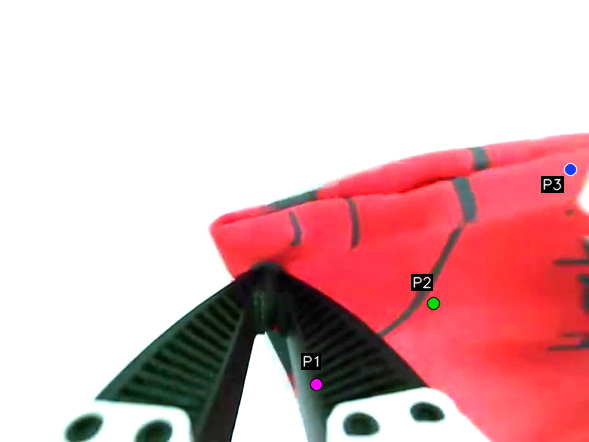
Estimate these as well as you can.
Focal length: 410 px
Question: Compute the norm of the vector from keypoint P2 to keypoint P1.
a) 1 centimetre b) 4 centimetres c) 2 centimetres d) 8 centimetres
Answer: d) 8 centimetres

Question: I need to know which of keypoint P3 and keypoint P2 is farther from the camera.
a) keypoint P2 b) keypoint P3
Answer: a) keypoint P2

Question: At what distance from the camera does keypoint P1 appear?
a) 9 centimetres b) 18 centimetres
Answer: a) 9 centimetres

